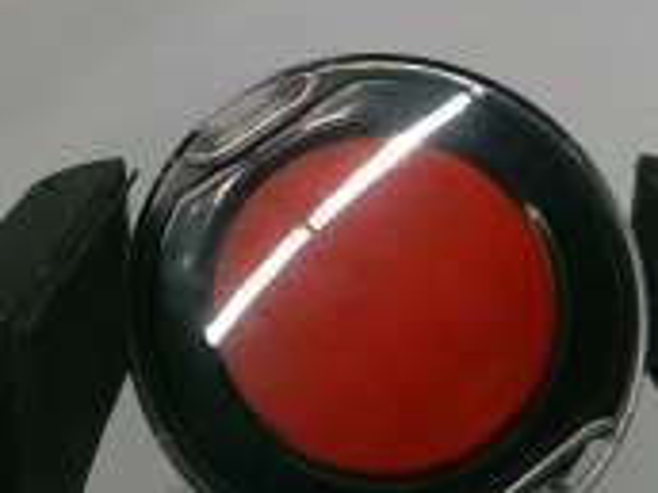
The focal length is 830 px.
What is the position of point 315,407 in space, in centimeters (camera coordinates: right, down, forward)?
(-0.1, 1.5, 7.8)

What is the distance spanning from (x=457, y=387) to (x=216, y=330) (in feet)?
0.076

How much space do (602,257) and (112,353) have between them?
51 mm

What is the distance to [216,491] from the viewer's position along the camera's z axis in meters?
0.077

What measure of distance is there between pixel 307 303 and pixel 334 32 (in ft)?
0.446

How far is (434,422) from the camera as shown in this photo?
80 millimetres

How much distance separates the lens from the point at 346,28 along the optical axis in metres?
0.203

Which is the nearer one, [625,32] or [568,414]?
[568,414]

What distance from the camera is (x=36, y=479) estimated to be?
0.234 ft

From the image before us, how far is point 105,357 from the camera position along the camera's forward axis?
0.284ft

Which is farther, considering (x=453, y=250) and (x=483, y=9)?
(x=483, y=9)

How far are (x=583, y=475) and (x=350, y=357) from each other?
0.024m

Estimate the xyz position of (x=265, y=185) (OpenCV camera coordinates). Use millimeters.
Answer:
(-6, -6, 83)

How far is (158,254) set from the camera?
8.1cm

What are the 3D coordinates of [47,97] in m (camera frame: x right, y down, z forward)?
(-0.067, -0.036, 0.192)

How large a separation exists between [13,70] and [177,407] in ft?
0.475

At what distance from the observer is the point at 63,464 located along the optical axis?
3.02 inches

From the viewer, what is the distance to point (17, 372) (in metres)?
0.067

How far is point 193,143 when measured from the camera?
8.4 centimetres

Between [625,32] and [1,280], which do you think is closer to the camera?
[1,280]

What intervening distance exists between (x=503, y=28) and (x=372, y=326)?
0.145 metres
